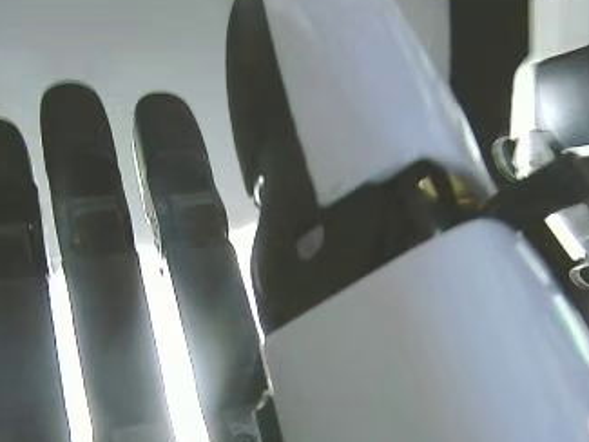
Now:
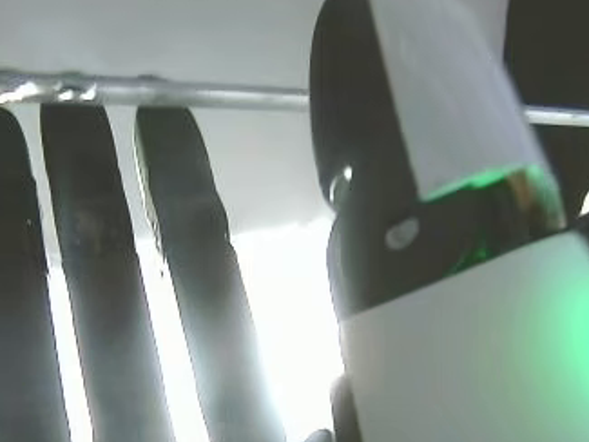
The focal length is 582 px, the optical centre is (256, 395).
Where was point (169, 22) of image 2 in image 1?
[106, 29]
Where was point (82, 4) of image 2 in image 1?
[24, 20]
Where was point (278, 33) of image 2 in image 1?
[211, 29]
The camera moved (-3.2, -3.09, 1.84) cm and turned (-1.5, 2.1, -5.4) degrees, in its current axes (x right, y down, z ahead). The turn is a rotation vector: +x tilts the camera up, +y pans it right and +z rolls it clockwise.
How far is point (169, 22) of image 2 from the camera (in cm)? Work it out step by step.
In image 1: (106, 29)
Lens distortion: too large to triangulate
Depth ≈ 30.1 cm
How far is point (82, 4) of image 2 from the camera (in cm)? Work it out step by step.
In image 1: (24, 20)
Lens distortion: too large to triangulate
Depth ≈ 27.7 cm
